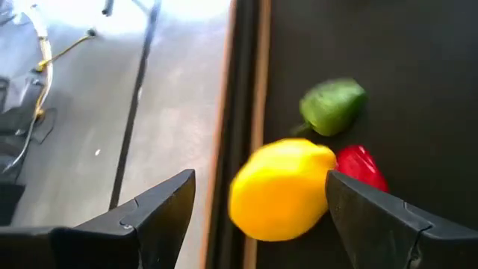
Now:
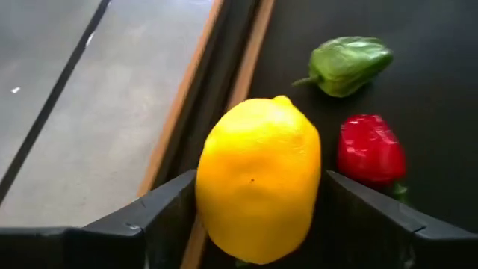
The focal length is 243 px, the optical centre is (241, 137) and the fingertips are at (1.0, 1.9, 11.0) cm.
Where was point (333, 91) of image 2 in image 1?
[323, 132]
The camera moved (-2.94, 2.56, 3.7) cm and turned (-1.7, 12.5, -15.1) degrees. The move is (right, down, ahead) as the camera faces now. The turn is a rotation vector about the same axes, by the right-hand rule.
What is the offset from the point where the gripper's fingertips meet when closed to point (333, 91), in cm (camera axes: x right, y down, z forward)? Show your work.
Match in image 1: (323, 132)
Lens distortion: small
Corrected for the turn = (323, 132) rotated by (1.7, -12.5, 15.1) degrees = (267, 139)
Disparity in x = 267 − 333 = -66 px
Pixels from centre = 267 − 241 = 26 px
Depth = (focal length × move right − pixels from centre × move ahead) ÷ disparity = (243 × (-2.94) − 26 × 3.7) ÷ (-66) = (-714.42 − 96.2) ÷ (-66) = -810.62 ÷ (-66) = 12.3 cm
Right of the camera = (x − centre x) × depth ÷ focal length = (333 − 241) × 12.3 ÷ 243 = 4.7 cm
Down from the camera = (y − centre y) × depth ÷ focal length = (91 − 137) × 12.3 ÷ 243 = -2.3 cm
From the fingertips = (right, down, depth) − fingertips = (4.7, -2.3, 12.3) − (1.0, 1.9, 11.0) = (3.7, -4.2, 1.3) cm
Between the fingers? no
